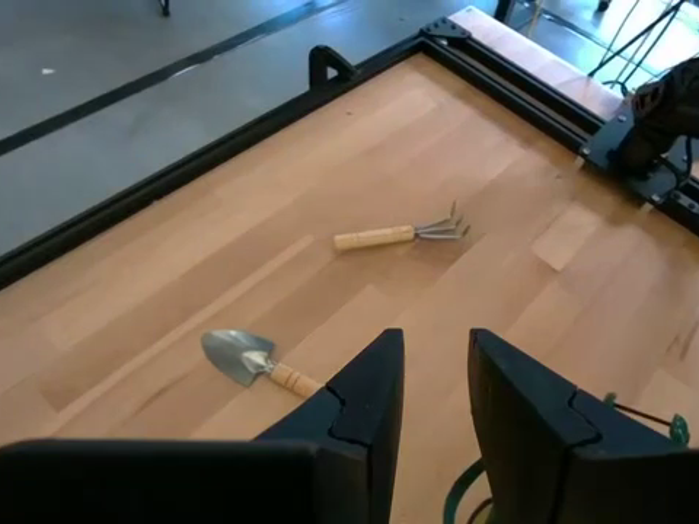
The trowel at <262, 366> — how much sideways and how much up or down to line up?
Left 13.2 centimetres, then down 18.6 centimetres.
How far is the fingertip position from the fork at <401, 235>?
Approx. 43.4 centimetres.
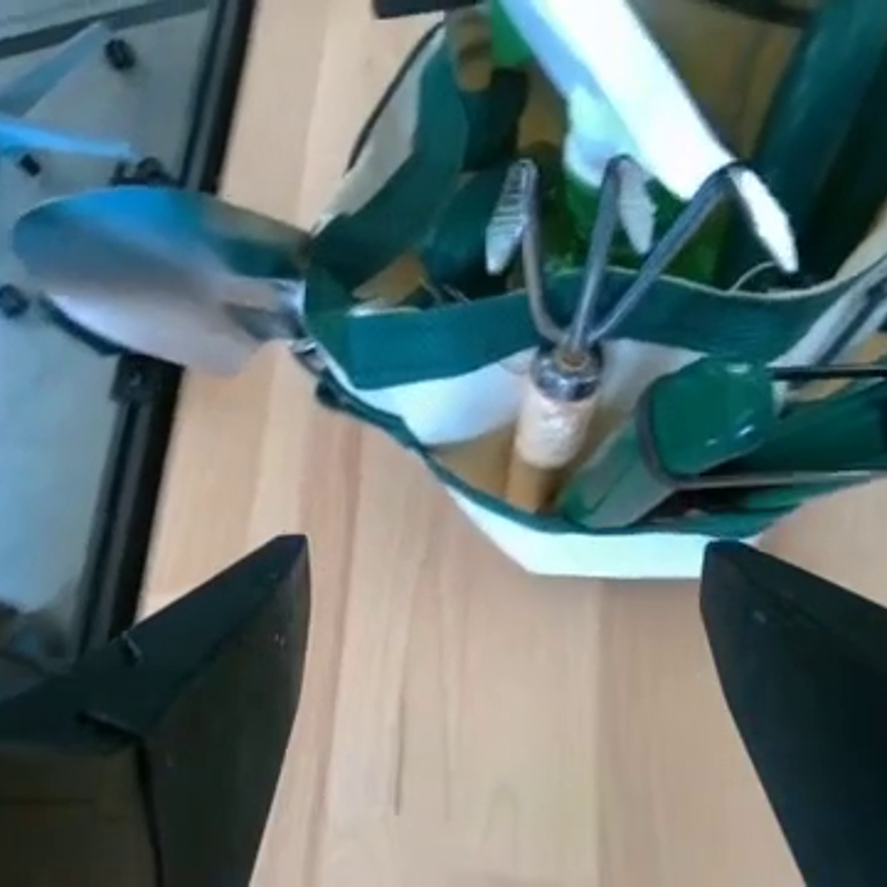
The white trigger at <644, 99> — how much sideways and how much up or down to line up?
Right 3.1 centimetres, then up 6.3 centimetres.
